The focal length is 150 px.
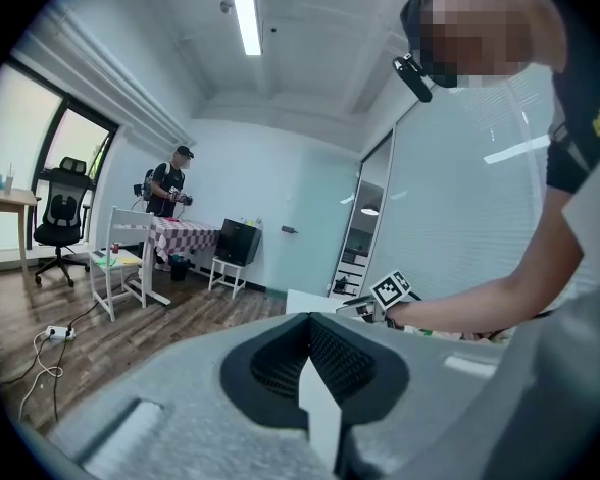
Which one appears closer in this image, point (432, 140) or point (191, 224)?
point (432, 140)

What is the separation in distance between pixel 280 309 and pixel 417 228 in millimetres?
1772

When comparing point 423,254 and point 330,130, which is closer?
point 423,254

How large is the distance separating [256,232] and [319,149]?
1584mm

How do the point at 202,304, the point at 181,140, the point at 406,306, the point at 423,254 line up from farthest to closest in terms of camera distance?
the point at 181,140, the point at 202,304, the point at 423,254, the point at 406,306

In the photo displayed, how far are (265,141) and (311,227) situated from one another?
5.064ft

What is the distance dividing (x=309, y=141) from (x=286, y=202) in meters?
1.063

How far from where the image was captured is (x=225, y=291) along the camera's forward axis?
1921 millimetres

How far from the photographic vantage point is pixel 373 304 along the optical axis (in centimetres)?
34.1

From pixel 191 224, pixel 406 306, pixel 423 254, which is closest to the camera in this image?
pixel 406 306

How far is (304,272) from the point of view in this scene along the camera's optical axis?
2.224 meters

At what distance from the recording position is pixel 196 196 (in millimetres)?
2150

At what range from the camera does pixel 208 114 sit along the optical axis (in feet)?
6.988

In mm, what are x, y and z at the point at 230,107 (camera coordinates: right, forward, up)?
(-1300, 2155, 2395)

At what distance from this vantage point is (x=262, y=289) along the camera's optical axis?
223.6cm

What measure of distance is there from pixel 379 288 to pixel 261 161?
93.01 inches

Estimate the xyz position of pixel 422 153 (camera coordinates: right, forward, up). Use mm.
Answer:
(840, 793, 604)

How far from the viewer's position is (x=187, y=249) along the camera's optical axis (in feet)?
4.383

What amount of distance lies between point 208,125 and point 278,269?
274.2 cm

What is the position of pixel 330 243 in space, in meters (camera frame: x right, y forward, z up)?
(0.438, 2.209, -0.045)

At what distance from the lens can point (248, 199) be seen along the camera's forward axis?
2166mm

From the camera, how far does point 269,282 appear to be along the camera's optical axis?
2227 mm

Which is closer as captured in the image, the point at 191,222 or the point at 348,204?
the point at 191,222
